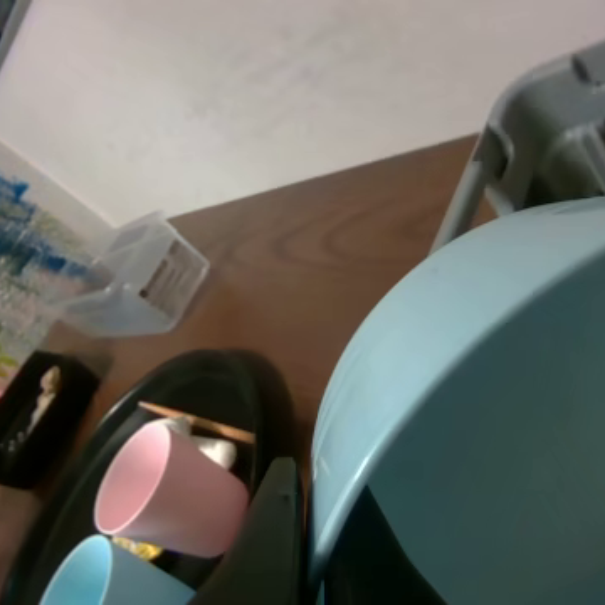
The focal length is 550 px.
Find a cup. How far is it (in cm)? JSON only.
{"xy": [170, 503], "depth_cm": 33.5}
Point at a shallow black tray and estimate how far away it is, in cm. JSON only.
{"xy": [222, 385], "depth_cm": 51.8}
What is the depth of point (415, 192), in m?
0.495
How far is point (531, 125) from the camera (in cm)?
30.3
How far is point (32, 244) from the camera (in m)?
1.090
